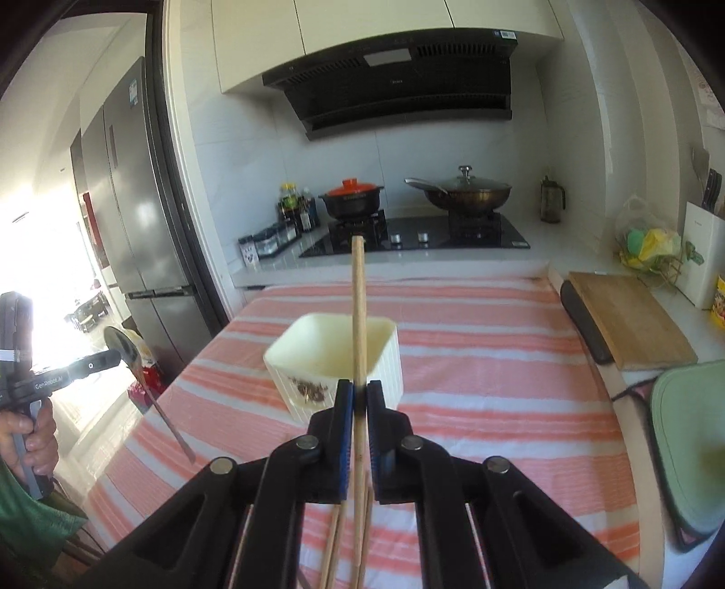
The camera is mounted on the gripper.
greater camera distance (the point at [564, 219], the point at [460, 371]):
the point at [564, 219]
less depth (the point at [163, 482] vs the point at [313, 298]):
the point at [163, 482]
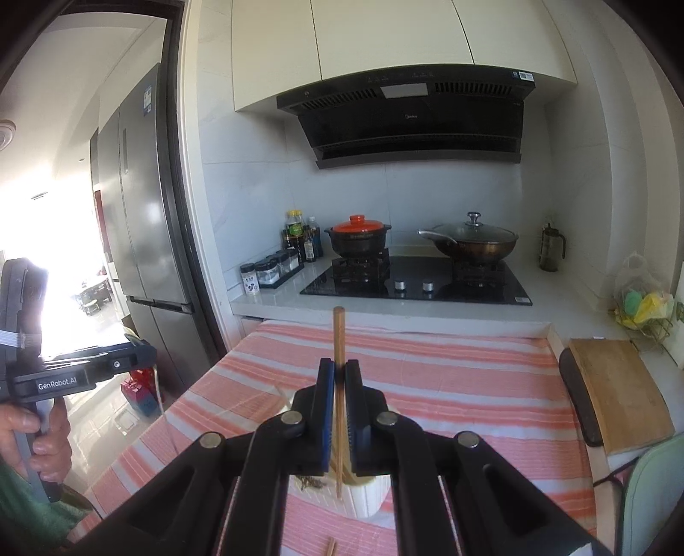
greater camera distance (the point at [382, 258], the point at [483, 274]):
the point at [382, 258]
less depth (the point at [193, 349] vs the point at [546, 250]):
the point at [546, 250]
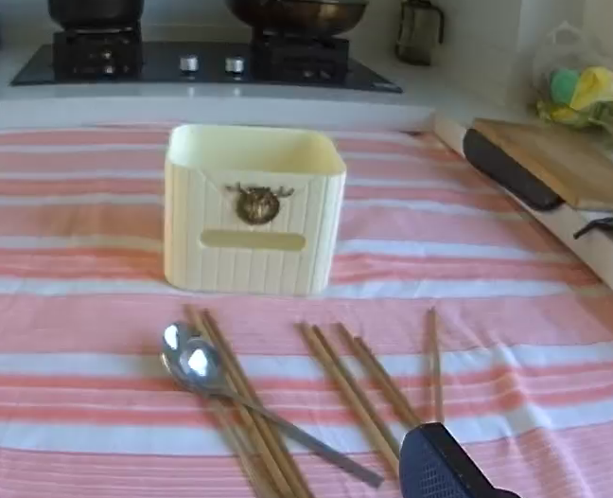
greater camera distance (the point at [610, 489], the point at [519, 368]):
the point at [519, 368]
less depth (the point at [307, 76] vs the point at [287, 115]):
the point at [287, 115]
